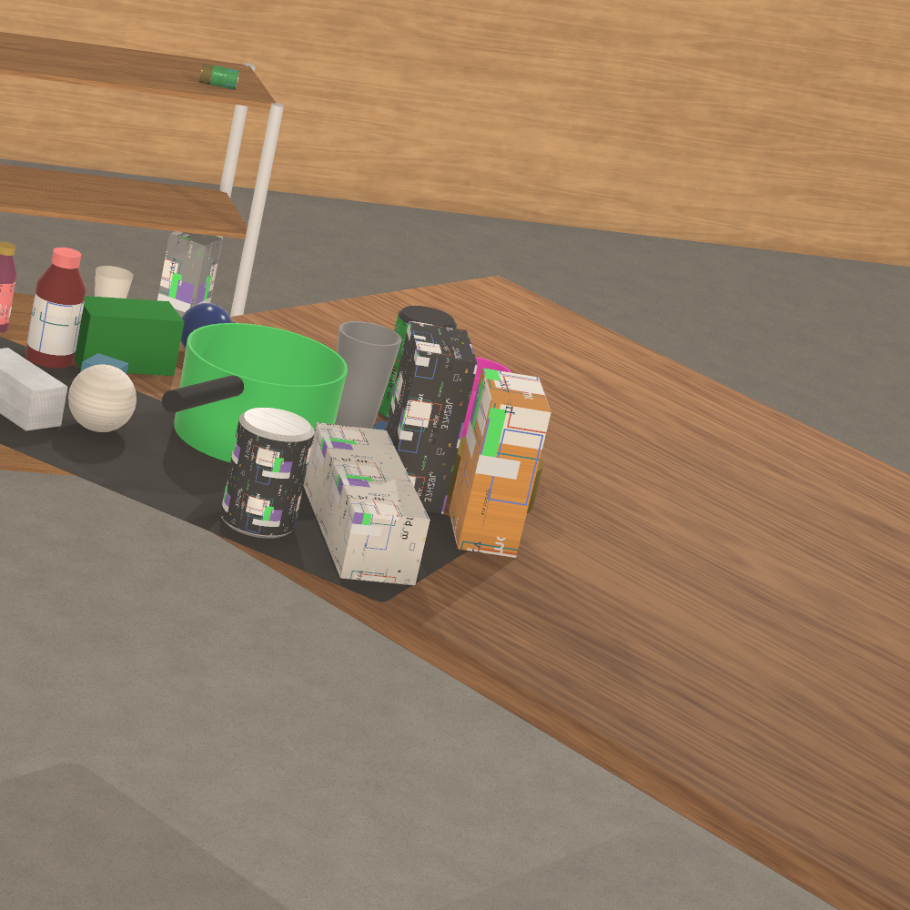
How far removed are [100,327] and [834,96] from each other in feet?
13.406

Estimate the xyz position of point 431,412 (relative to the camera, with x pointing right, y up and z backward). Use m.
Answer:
(-0.023, 0.043, -2.810)

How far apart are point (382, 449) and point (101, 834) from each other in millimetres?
1099

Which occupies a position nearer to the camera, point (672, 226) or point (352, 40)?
point (352, 40)

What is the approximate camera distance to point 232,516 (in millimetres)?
2704

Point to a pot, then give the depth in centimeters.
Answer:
[243,394], 283.3 centimeters

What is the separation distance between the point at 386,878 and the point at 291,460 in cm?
120.0

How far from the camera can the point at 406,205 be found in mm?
6606

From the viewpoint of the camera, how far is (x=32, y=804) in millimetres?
3717

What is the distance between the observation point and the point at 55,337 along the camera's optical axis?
2988 mm

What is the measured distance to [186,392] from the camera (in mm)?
2685

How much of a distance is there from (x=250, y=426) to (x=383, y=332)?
1.294ft

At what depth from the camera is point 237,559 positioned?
457.4 cm

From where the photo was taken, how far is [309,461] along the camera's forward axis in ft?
9.287

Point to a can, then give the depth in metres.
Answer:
[267, 472], 2.676 metres

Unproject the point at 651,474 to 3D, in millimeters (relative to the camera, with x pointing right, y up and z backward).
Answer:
(217, -22, -3088)

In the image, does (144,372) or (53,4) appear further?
(53,4)

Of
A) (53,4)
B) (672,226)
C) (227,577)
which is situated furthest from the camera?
(672,226)

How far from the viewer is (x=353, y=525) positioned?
263.8 centimetres
